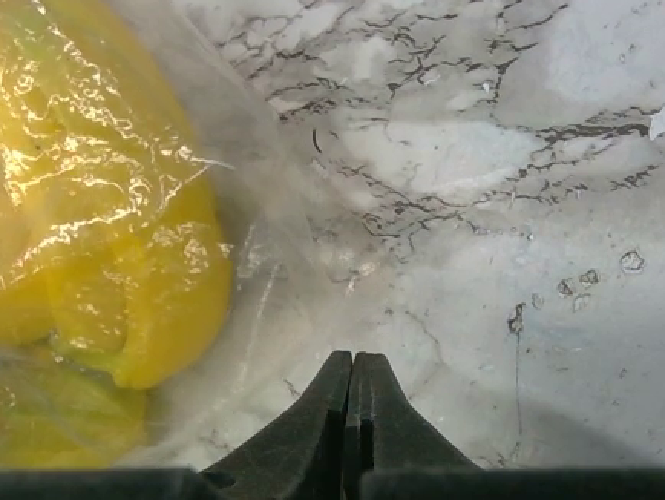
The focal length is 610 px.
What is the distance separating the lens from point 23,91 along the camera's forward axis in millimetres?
198

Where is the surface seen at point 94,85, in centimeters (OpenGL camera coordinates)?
(-7.5, 5.2, -19.9)

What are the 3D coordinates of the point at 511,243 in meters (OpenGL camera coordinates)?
(0.053, 0.002, -0.177)

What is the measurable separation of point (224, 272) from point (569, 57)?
0.131 metres

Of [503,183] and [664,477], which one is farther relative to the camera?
[503,183]

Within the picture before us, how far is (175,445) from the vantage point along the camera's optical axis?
25.5 centimetres

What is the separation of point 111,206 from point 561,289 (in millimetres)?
140

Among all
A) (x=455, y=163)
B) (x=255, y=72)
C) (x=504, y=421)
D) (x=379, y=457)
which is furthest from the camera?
(x=255, y=72)

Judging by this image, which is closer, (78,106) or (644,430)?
(644,430)

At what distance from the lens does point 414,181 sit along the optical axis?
203 millimetres

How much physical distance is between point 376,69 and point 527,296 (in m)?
0.102

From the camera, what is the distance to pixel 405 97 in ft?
0.692

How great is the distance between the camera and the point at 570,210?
166 mm

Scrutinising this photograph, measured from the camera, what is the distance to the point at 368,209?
215 millimetres

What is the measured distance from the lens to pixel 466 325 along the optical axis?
18.2 cm

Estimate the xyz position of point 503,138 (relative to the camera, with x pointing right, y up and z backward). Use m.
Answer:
(0.052, 0.034, -0.184)

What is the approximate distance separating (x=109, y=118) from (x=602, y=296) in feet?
0.520

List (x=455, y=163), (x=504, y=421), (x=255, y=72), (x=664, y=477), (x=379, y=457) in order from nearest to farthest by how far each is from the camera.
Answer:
(x=664, y=477)
(x=379, y=457)
(x=504, y=421)
(x=455, y=163)
(x=255, y=72)

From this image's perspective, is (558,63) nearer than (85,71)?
Yes

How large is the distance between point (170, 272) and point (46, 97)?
0.216ft

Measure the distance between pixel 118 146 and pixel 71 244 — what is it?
3.5 centimetres

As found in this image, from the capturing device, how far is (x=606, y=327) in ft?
0.508

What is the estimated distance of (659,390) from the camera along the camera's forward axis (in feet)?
0.472
